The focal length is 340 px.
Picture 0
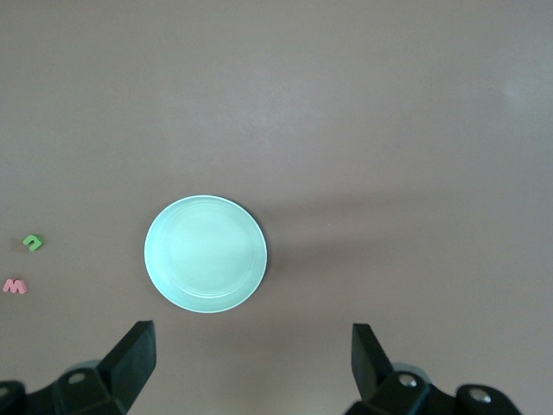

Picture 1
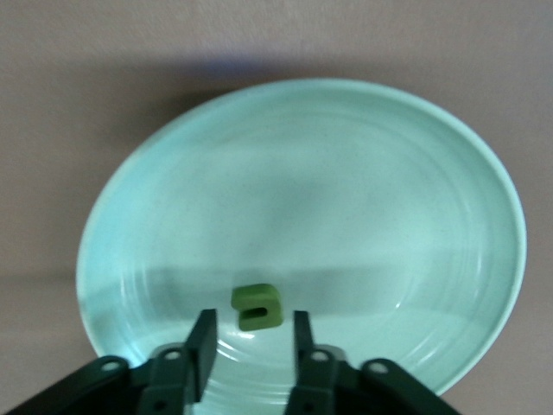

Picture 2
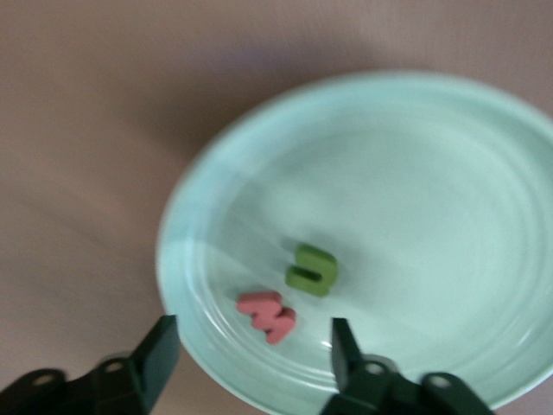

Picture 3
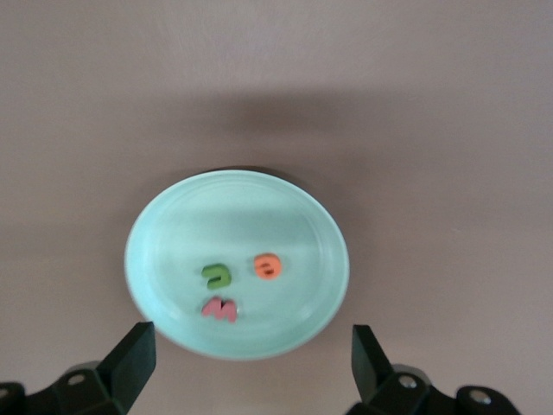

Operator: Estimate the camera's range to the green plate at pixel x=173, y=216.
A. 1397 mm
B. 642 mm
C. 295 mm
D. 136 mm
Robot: C.
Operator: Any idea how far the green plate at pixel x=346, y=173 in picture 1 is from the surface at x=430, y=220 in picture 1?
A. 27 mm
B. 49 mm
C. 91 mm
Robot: B.
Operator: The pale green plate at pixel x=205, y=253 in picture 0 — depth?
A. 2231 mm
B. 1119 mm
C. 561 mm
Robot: C.
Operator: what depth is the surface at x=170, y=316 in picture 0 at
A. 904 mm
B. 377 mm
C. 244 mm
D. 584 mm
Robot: D.
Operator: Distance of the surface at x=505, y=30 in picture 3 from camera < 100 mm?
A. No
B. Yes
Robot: A.
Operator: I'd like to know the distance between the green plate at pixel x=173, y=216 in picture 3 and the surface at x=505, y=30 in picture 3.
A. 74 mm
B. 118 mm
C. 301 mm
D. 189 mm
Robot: C.
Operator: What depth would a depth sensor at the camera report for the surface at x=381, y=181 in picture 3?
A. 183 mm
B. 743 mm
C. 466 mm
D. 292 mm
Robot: D.
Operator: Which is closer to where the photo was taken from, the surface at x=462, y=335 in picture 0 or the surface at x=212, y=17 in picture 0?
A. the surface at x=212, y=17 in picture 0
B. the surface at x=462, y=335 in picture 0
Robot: A.
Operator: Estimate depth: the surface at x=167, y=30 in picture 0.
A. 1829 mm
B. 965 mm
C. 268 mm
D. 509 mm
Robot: D.
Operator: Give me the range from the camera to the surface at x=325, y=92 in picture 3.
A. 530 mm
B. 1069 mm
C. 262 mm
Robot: C.
